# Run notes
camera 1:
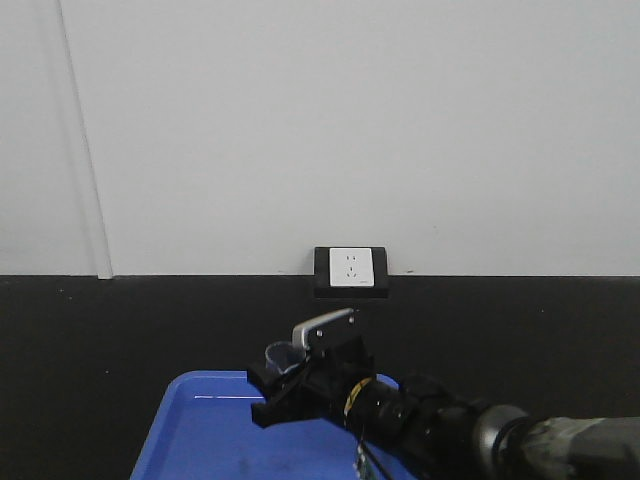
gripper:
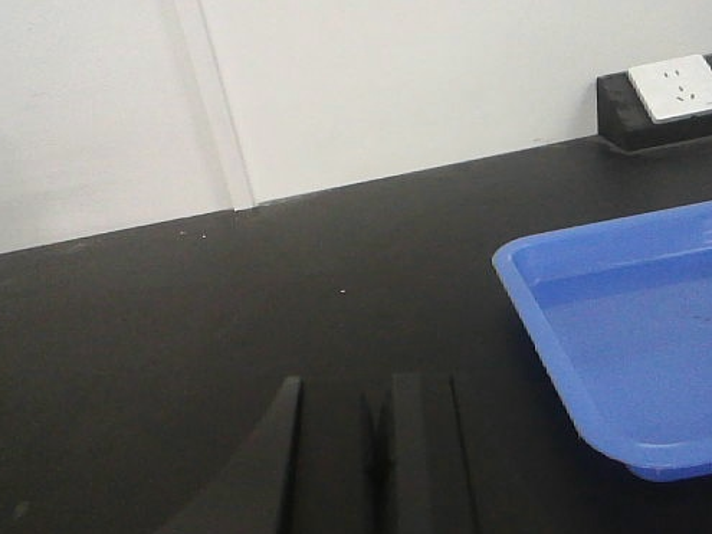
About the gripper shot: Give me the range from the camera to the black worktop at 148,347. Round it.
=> About 56 centimeters from the camera.
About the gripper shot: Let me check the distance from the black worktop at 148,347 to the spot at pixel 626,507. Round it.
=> They're about 37 centimeters apart.
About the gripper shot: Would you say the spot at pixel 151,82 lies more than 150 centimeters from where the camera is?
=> no
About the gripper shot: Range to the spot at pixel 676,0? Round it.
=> The depth is 78 centimeters.
